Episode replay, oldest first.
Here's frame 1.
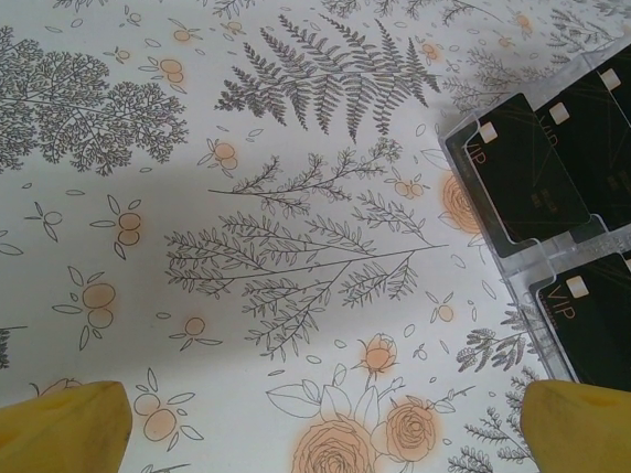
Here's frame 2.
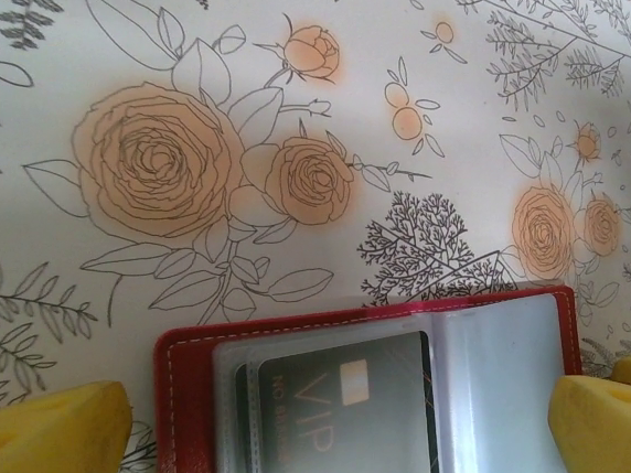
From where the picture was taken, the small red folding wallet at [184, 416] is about 10 cm away.
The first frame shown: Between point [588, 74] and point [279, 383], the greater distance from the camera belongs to point [588, 74].
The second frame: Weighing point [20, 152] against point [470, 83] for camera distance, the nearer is point [20, 152].
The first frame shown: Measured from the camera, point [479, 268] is 25 cm away.
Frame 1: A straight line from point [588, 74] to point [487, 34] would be 13 cm long.
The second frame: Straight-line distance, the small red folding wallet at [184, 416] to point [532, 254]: 14 cm.
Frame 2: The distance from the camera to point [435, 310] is 14 cm.
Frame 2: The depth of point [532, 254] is 17 cm.
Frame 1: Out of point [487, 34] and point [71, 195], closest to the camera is point [71, 195].
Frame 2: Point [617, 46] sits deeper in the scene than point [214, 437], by 11 cm.
